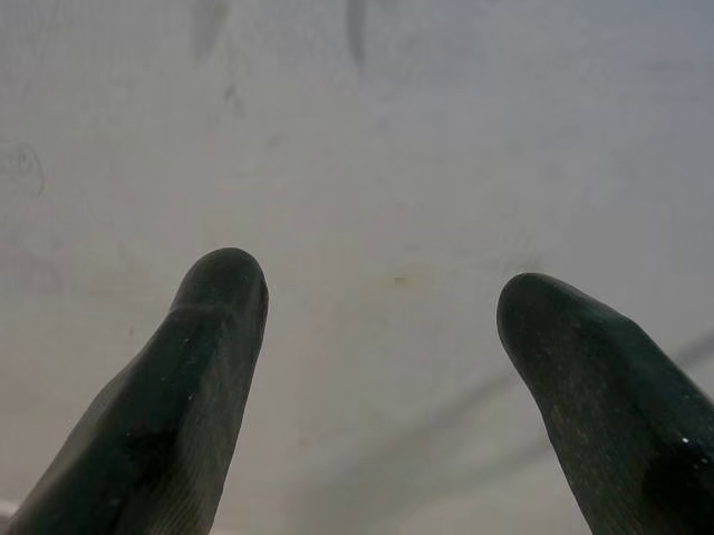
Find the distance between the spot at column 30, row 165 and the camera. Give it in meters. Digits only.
0.263

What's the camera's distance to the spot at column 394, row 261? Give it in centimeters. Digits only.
27.5

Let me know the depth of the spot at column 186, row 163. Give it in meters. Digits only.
0.246

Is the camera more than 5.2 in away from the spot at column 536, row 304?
No

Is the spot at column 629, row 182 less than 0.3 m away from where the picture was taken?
Yes

